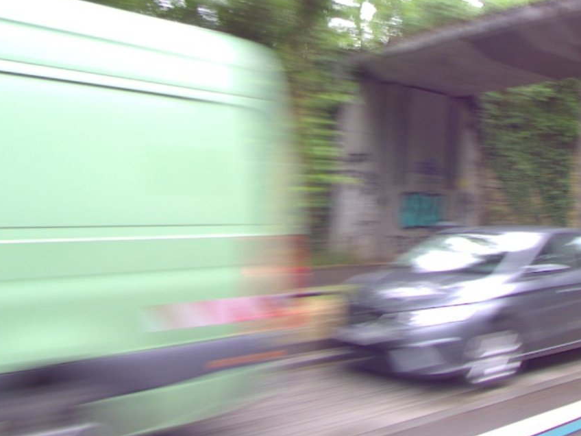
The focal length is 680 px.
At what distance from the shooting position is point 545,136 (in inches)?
880

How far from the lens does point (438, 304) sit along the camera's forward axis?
5860 mm

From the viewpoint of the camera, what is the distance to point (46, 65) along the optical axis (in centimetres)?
343

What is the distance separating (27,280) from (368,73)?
45.9ft

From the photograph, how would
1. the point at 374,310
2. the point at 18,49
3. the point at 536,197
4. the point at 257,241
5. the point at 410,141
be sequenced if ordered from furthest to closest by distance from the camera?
the point at 536,197 → the point at 410,141 → the point at 374,310 → the point at 257,241 → the point at 18,49

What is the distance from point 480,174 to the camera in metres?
19.2

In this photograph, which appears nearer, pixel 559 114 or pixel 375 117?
pixel 375 117

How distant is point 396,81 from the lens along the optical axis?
16.5 m

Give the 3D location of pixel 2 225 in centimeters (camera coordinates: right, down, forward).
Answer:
(-131, 3, 322)

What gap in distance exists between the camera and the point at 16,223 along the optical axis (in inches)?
128

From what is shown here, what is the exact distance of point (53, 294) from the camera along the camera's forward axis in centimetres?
334

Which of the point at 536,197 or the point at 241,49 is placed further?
the point at 536,197

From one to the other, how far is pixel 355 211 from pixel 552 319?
9974 mm

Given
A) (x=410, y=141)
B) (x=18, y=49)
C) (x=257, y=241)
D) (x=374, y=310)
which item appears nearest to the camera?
(x=18, y=49)

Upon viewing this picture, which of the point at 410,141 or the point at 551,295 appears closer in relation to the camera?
the point at 551,295

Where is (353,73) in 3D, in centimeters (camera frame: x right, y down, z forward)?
(153, -329, 1600)

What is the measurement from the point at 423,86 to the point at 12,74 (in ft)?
49.2

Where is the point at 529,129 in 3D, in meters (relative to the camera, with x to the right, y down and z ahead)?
(7.75, -2.74, 21.53)

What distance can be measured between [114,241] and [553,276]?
4690 mm

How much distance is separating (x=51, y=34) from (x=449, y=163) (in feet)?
51.3

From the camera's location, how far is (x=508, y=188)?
68.1 ft

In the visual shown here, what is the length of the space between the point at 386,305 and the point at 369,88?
36.1ft

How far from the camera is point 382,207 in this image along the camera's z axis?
16.7 m
